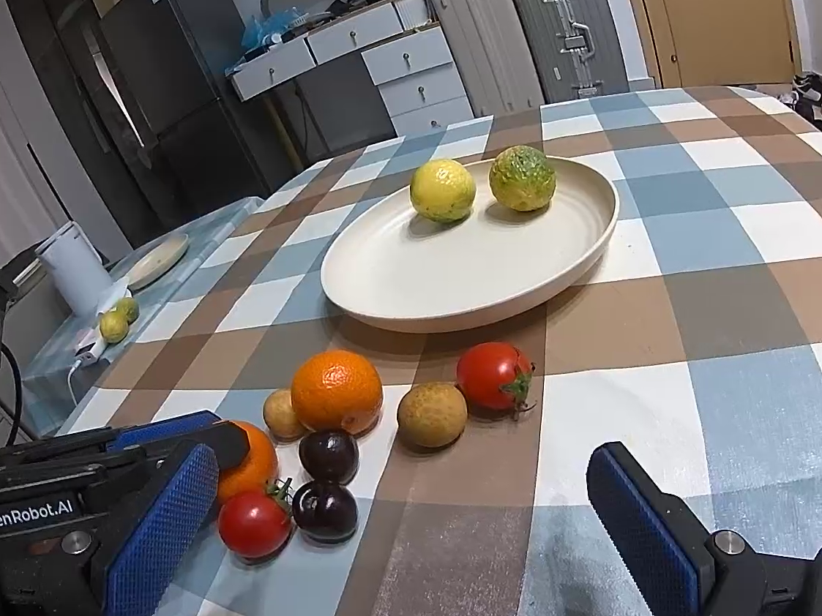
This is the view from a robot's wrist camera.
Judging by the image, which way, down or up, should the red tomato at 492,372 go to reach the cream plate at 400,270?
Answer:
up
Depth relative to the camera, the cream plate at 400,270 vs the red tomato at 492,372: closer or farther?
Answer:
farther
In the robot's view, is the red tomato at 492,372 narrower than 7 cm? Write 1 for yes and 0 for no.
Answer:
1
